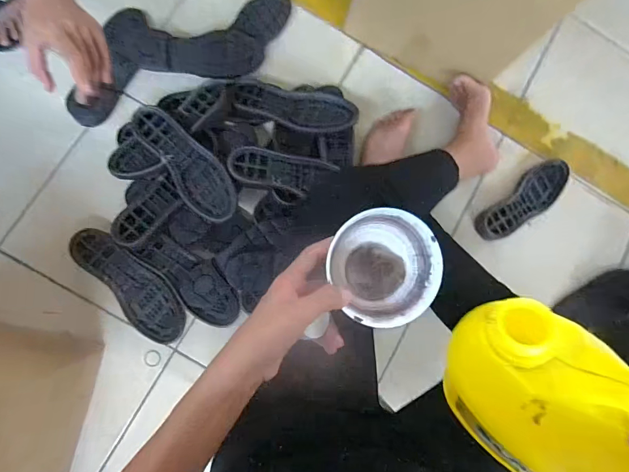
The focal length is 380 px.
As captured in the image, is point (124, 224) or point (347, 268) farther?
point (124, 224)

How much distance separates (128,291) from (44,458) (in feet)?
0.949

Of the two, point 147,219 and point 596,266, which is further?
point 596,266

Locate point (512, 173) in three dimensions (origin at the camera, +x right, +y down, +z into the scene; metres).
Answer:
(0.470, -0.148, 0.899)

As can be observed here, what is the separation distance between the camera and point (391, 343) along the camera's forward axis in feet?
2.718

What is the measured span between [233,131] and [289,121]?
0.392 ft

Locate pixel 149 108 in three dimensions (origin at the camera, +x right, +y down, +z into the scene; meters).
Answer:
(-0.323, -0.249, 0.743)

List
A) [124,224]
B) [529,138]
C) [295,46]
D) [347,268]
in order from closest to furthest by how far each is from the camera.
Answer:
[347,268] → [124,224] → [295,46] → [529,138]

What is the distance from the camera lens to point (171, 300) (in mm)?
767

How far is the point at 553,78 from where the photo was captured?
103.8cm

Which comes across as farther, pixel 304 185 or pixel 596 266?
pixel 596 266

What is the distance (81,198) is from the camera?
75.7 cm

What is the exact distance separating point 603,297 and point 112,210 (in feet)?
3.690

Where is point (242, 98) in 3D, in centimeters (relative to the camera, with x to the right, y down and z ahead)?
(-15.0, -28.4, 78.7)

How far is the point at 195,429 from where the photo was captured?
314 millimetres

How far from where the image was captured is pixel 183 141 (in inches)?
28.81

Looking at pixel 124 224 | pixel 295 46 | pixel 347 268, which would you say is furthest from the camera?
pixel 295 46

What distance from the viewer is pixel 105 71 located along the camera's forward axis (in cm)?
50.0

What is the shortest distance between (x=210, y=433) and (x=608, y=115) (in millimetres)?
1245

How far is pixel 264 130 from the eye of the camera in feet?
2.643

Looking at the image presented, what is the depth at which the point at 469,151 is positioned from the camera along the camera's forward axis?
0.873m

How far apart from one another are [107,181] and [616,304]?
1164mm

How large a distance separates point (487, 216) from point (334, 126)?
0.401m
